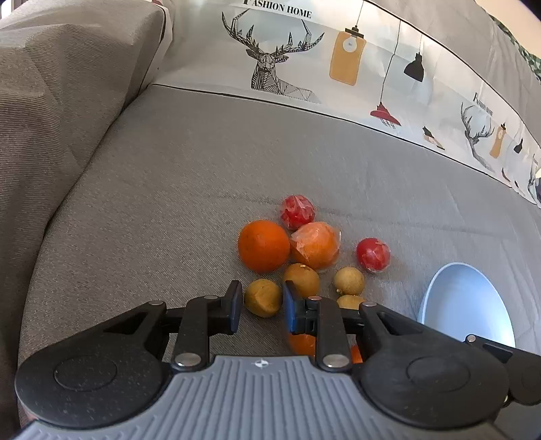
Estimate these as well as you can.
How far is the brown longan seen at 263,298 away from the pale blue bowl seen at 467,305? The distance is about 25.1 centimetres.
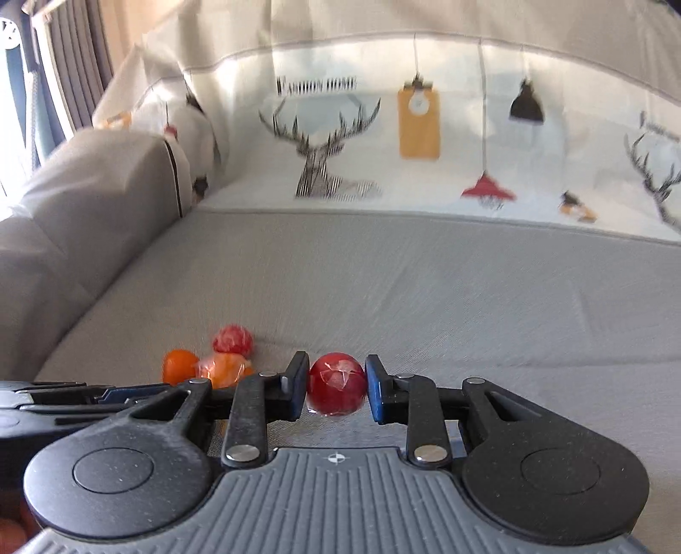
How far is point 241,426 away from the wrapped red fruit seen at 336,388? The distance is about 5.8 centimetres.
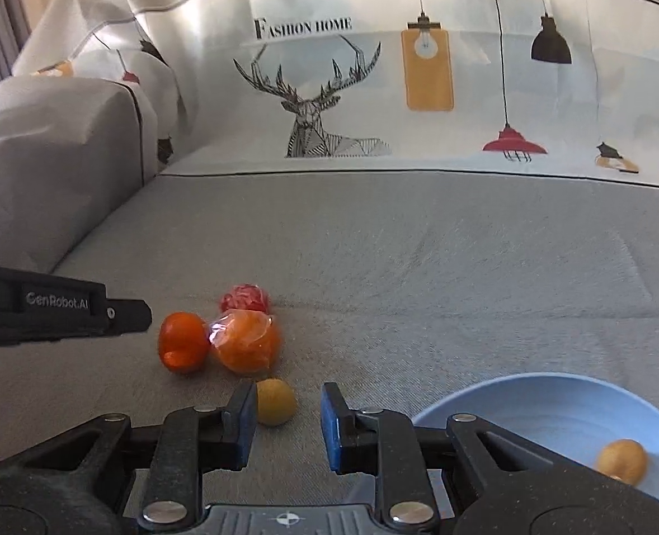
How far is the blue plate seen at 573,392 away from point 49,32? The distance is about 77.2 centimetres.
